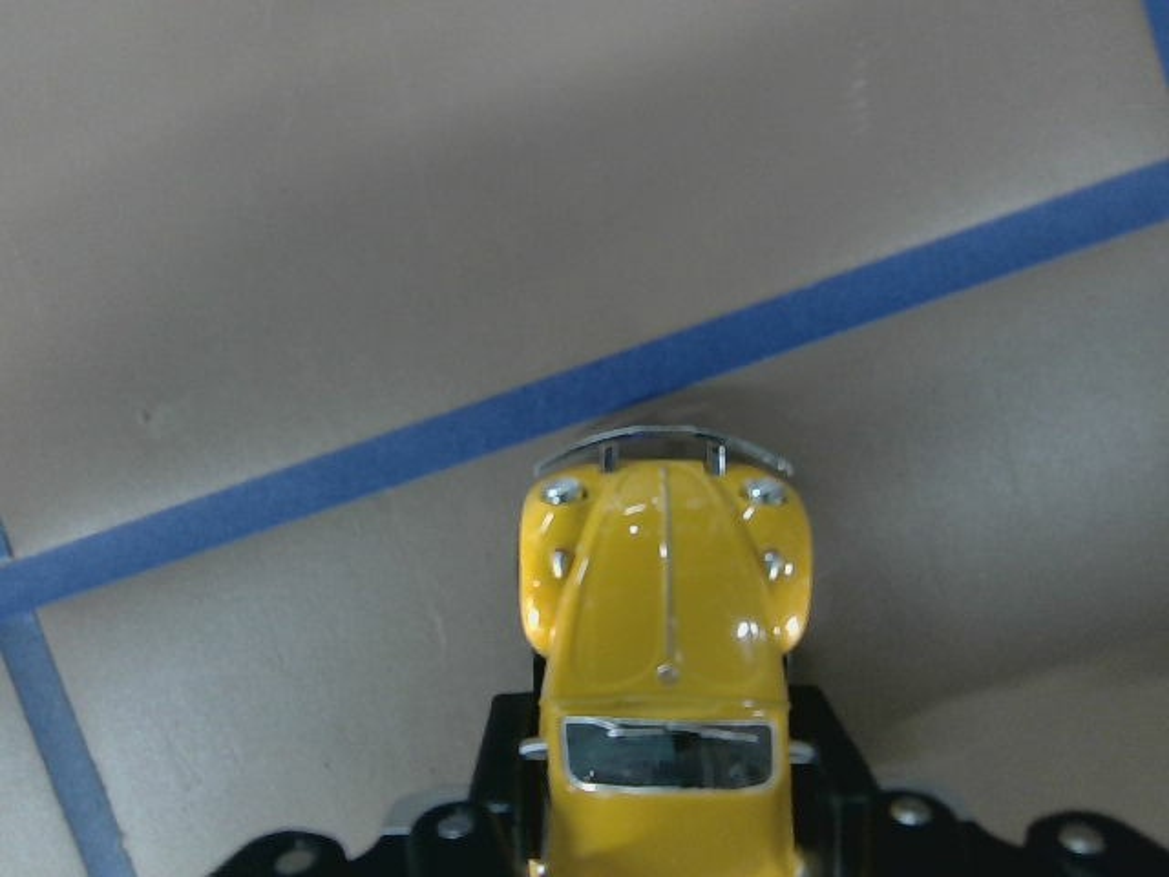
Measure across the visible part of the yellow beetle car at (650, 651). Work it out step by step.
True size ~ 4.0 cm
Edge pixels: (536, 651), (788, 651)
Size in pixels = 788 - 536 = 252 px
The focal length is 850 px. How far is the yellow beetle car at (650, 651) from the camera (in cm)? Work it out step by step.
Depth = focal length * true size / size in pixels = 850 * 4.0 / 252 = 13.5 cm
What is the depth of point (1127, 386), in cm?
15.2
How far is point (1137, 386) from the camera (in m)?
0.152
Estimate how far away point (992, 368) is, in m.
0.154
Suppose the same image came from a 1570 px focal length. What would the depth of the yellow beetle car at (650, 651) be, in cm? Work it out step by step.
Depth = focal length * true size / size in pixels = 1570 * 4.0 / 252 = 24.9 cm
